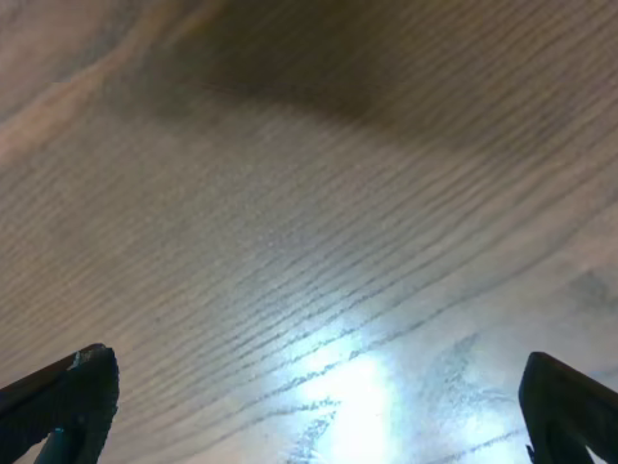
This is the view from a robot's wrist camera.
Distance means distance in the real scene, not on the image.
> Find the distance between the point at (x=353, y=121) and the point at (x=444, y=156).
Close to 4.2 cm.
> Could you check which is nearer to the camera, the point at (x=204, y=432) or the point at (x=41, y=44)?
The point at (x=41, y=44) is nearer the lens.
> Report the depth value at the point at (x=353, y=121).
I'd say 17.7 cm.
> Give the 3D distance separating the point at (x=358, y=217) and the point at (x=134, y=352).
approx 12.8 cm
